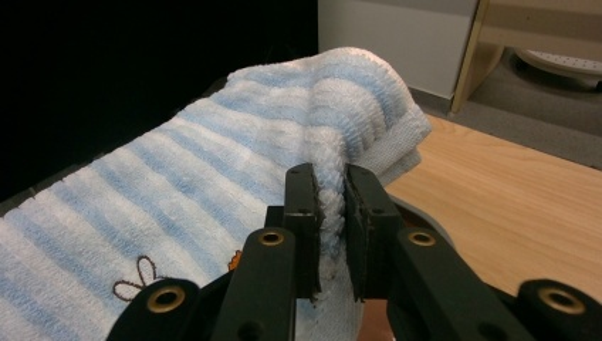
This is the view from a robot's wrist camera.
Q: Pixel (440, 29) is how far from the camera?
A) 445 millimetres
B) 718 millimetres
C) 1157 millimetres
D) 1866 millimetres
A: C) 1157 millimetres
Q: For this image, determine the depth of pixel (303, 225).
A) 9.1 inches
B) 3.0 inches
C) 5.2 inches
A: B) 3.0 inches
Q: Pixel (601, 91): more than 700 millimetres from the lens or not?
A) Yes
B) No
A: A) Yes
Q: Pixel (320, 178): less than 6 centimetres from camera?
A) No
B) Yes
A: A) No
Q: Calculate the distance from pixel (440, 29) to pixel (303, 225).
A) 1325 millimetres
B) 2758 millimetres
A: A) 1325 millimetres
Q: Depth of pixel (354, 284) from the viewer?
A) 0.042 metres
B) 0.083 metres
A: B) 0.083 metres
